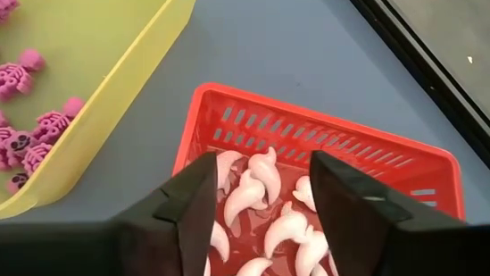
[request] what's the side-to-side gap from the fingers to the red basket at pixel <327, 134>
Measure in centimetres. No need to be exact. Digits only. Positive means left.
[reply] -4
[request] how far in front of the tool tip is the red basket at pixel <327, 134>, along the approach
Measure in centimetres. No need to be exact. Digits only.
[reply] 5
